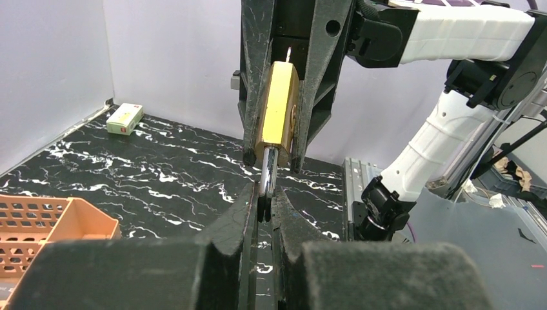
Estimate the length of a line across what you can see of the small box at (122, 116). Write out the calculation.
Physical span ≈ 7.0 cm
Endpoints: (116, 110), (134, 127)
Span in the image = √((134 − 116)² + (127 − 110)²) = 25 px
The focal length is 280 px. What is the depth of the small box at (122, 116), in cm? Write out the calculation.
Distance = focal length × physical span ÷ span in the image = 280 × 7.0 ÷ 25 = 78.4 cm
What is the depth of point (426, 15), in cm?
28.1
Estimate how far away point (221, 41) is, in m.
0.711
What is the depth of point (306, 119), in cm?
14.5
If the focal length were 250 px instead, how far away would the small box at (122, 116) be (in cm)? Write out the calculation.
Distance = focal length × physical span ÷ span in the image = 250 × 7.0 ÷ 25 = 70.0 cm
